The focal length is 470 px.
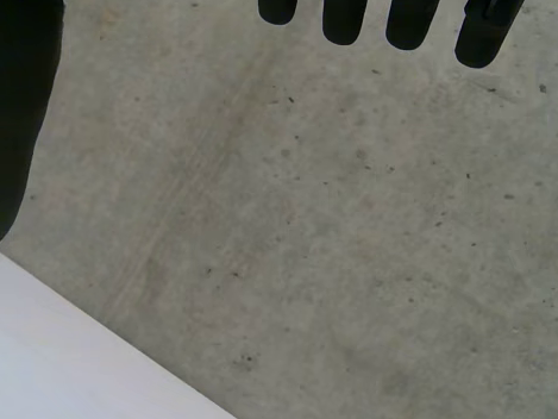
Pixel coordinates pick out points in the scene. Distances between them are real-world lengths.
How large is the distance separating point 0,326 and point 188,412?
25.1 cm

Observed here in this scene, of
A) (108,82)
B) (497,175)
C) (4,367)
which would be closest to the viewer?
(4,367)

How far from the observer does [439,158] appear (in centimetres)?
64.6

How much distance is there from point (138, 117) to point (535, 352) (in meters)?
0.64

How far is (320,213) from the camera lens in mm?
663

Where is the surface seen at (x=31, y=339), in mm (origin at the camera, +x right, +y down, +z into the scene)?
(-295, 155, 543)

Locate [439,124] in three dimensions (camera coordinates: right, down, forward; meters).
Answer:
(0.219, -0.116, 0.649)

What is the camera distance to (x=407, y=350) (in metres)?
0.63

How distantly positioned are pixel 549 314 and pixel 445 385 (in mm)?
159

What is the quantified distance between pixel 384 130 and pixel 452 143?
92 mm

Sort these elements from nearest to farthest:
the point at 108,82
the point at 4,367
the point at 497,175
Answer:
the point at 4,367, the point at 497,175, the point at 108,82

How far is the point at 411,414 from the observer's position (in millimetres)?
626

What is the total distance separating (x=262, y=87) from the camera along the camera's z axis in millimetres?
690

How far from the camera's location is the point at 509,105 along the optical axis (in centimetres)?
63.8

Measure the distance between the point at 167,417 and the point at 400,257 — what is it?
0.36 m

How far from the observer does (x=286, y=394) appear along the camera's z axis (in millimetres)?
649

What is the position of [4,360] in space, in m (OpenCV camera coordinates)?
(-0.292, 0.160, 0.481)

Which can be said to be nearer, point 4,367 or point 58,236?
point 4,367

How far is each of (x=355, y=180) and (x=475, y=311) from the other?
0.766 ft

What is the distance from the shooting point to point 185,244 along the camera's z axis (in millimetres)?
688

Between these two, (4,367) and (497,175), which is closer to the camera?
(4,367)

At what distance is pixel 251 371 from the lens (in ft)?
2.16
